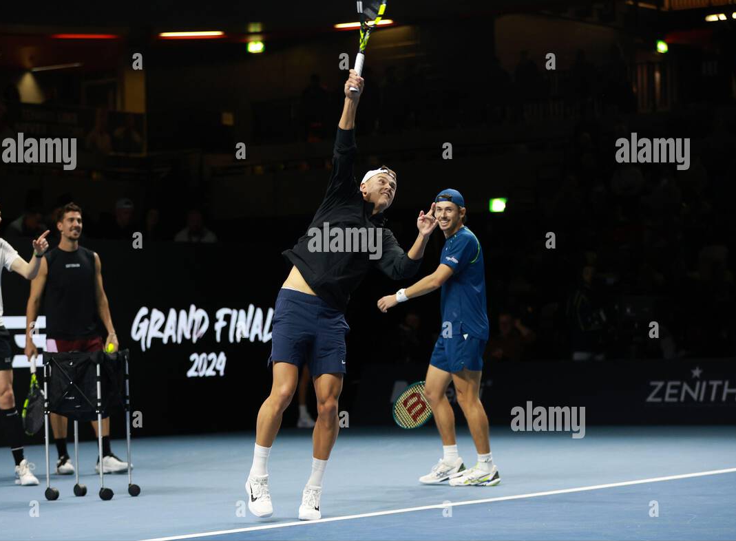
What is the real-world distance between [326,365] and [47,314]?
4.21 meters

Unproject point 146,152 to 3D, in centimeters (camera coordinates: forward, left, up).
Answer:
(2577, 441, 235)

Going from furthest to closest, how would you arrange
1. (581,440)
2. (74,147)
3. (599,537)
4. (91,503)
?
(74,147)
(581,440)
(91,503)
(599,537)

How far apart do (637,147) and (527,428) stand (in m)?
6.41

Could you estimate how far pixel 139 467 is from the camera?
38.3ft

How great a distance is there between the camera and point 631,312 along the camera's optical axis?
57.0ft

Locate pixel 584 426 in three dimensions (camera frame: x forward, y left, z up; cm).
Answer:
(1616, -268, -193)

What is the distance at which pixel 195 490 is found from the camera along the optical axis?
941cm

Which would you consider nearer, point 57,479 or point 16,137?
point 57,479

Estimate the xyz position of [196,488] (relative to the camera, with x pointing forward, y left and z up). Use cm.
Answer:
(956, 127, -161)

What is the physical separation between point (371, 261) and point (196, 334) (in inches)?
328

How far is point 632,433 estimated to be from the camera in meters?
14.9

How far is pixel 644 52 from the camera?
28073 millimetres

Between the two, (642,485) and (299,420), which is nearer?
(642,485)

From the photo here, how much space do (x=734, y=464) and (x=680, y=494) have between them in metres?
2.31

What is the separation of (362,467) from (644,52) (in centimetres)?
1895

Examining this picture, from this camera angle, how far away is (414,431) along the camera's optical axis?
641 inches

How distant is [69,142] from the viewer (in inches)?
937

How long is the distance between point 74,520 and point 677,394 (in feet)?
32.8

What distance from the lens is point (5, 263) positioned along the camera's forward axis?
33.9ft

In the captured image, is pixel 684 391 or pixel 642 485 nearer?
pixel 642 485

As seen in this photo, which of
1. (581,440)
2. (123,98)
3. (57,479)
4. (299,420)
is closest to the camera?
(57,479)

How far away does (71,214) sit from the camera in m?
10.7
